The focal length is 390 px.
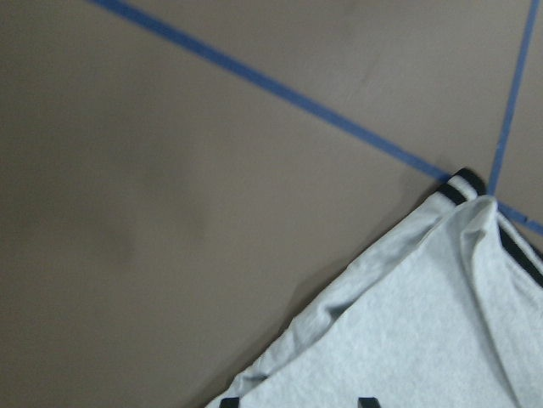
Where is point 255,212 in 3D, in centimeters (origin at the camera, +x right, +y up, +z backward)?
(-1.1, -0.4, -25.8)

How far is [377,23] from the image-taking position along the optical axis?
11.64 inches

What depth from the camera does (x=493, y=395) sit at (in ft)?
1.061

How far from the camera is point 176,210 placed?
0.240 metres

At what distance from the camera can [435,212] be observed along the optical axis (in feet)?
0.989

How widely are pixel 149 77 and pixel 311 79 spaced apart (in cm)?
10.8

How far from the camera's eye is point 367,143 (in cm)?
28.9

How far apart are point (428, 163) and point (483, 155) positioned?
0.061 meters

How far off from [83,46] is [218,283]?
0.523 ft

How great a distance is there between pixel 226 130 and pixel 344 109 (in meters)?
0.089

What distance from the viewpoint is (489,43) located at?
33.8 centimetres

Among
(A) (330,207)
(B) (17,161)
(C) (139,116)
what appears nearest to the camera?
(B) (17,161)

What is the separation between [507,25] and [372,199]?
21.2 cm

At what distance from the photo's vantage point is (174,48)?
24.2 centimetres

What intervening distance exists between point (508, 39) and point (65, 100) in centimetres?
35.9

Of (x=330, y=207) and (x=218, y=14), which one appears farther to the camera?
(x=330, y=207)

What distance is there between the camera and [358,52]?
11.38 inches

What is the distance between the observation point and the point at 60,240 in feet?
0.714

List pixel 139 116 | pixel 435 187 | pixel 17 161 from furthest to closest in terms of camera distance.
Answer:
pixel 435 187 → pixel 139 116 → pixel 17 161

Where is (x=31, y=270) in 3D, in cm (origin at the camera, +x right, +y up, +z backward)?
(-13.0, -3.5, -21.3)

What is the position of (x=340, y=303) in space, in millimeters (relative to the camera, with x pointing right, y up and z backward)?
(46, -65, -266)

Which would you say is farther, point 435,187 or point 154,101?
point 435,187

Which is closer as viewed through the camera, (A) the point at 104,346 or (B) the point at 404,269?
(A) the point at 104,346
